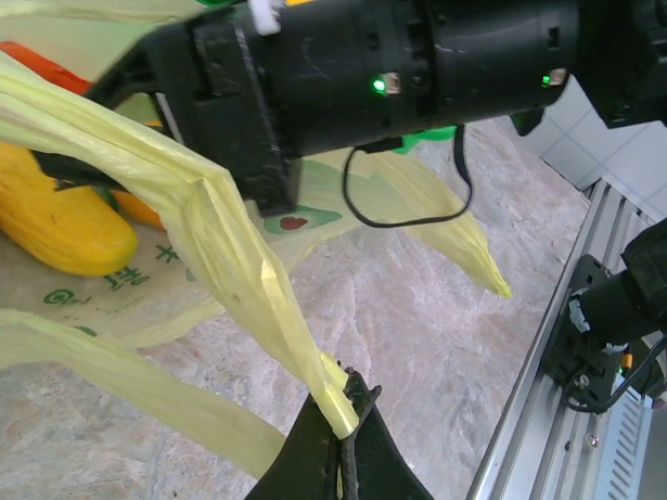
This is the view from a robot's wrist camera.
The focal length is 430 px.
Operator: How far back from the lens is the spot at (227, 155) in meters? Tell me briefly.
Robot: Its depth is about 0.137 m.
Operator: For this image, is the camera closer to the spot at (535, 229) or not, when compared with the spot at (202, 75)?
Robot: No
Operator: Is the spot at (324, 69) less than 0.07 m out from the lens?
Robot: No
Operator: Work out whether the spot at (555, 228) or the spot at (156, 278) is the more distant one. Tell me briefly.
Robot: The spot at (555, 228), I'd say.
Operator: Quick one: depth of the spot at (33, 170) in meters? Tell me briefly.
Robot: Close to 0.253 m.
